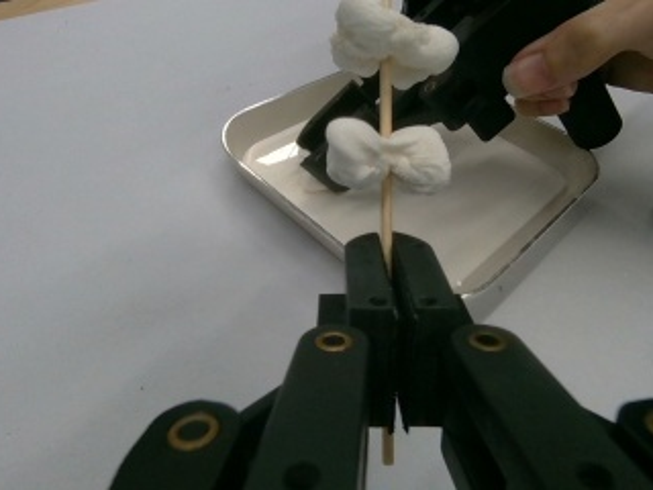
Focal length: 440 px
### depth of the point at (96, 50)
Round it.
It's roughly 31 centimetres from the lens.

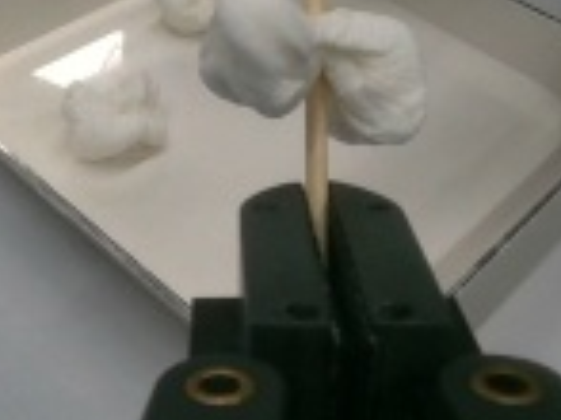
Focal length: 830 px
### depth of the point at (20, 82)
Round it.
It's roughly 23 centimetres from the lens.

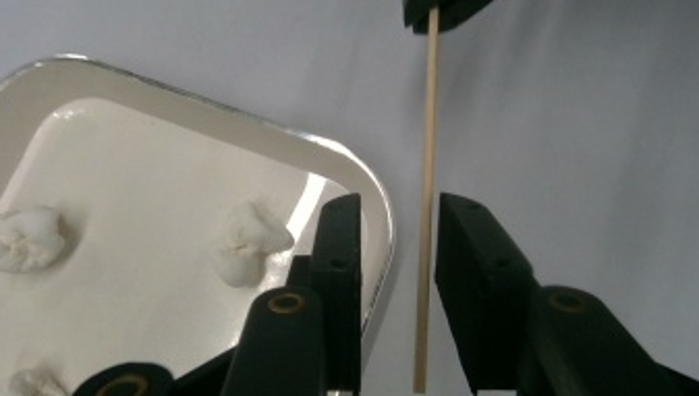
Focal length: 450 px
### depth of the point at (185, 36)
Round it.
It's roughly 18 centimetres from the lens.

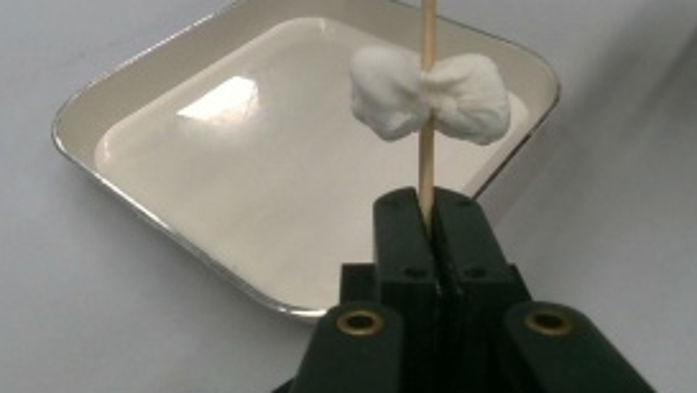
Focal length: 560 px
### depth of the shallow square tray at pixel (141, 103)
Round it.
It's roughly 23 centimetres from the lens.

